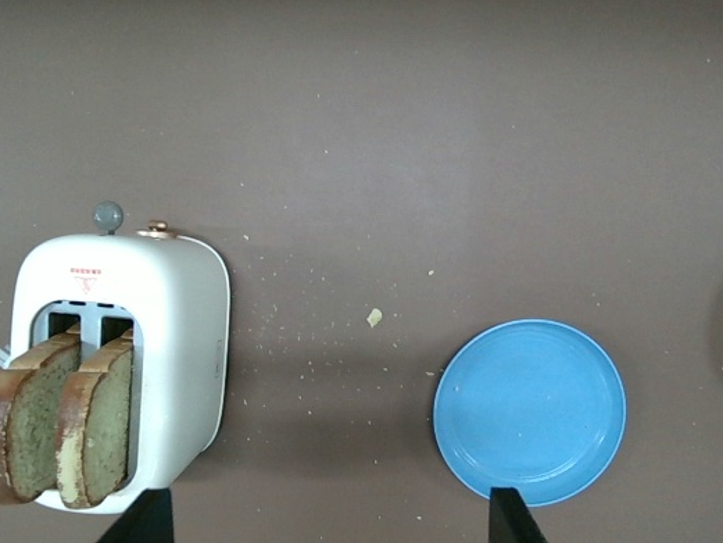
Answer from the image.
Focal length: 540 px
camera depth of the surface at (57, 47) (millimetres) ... 564
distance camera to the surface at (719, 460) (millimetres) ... 564
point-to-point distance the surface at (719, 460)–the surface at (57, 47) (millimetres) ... 824
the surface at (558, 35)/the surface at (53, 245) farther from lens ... surface at (558, 35)
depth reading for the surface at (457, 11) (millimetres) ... 553
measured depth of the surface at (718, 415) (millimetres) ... 562
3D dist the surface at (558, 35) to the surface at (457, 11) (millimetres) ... 106
